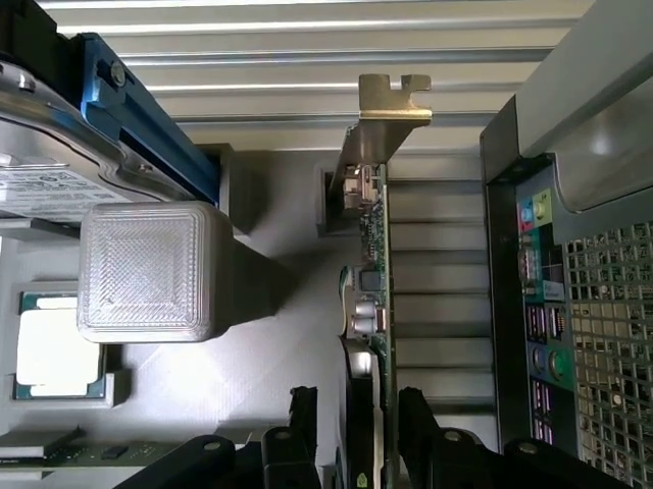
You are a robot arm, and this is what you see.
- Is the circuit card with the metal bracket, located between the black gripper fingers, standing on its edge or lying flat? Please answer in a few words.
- Standing on its edge
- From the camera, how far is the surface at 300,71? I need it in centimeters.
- The estimated depth of the surface at 300,71 from the camera is 24.1 centimeters.
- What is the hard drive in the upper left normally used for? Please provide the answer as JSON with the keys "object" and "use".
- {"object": "hard drive", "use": "storing digital data"}
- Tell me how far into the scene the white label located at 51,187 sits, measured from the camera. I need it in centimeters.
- The white label located at 51,187 lies at roughly 14.3 centimeters from the camera.
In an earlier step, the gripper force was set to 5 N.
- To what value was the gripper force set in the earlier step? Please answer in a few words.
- 5 N
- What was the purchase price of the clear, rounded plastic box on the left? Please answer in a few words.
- The photo cannot show this.
